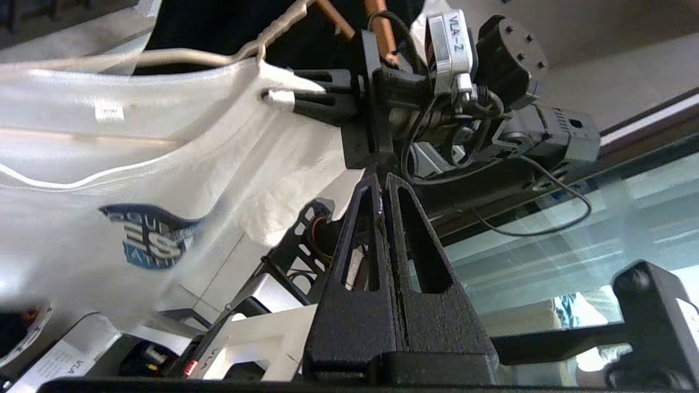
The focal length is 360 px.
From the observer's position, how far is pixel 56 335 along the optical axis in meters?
0.79

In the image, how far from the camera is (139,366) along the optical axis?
2.943 ft

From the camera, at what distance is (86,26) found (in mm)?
1165

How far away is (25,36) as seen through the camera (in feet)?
3.23

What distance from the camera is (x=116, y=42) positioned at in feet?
4.03
